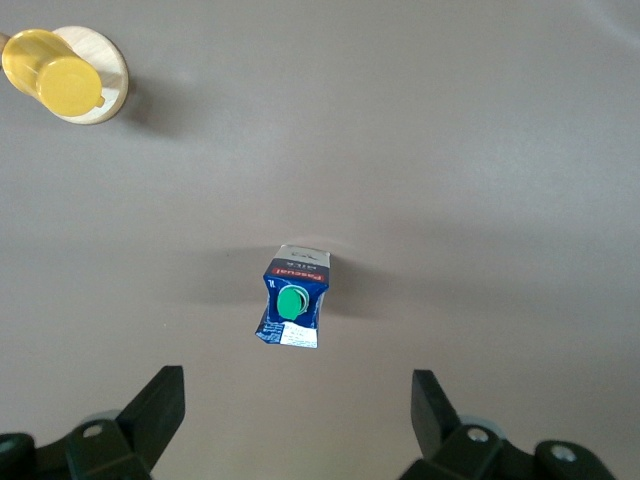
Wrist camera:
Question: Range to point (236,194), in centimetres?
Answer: 58.9

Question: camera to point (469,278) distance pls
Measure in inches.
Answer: 23.9

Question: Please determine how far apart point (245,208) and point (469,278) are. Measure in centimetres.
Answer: 36.5

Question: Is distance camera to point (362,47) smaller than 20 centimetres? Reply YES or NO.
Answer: NO.

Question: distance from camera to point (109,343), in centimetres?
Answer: 62.9

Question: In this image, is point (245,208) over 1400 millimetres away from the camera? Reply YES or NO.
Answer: NO.

